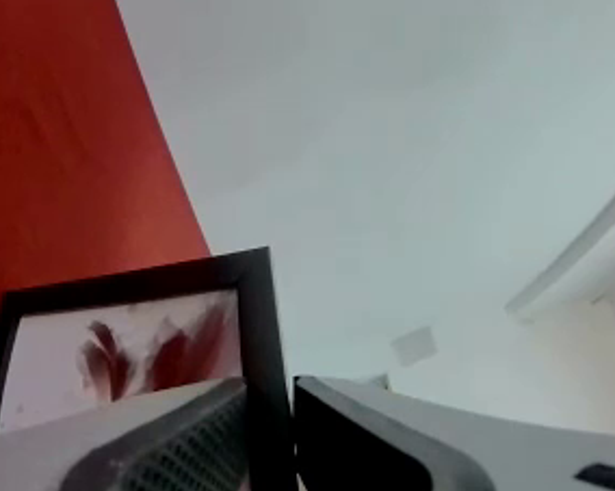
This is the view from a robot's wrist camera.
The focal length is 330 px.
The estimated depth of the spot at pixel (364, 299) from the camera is 1.118 m.
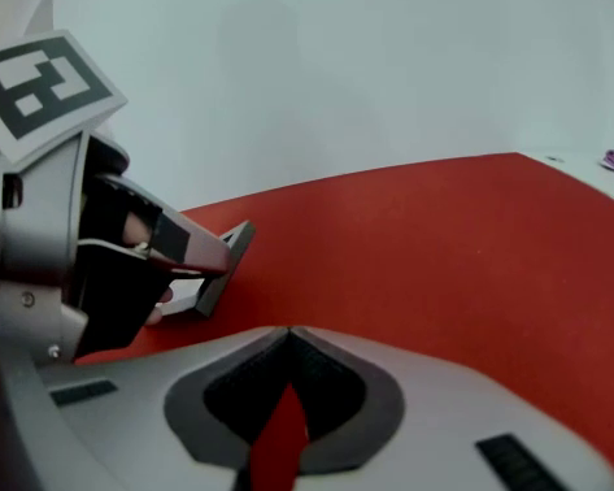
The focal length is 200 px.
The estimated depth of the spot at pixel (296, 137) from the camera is 0.461 m.
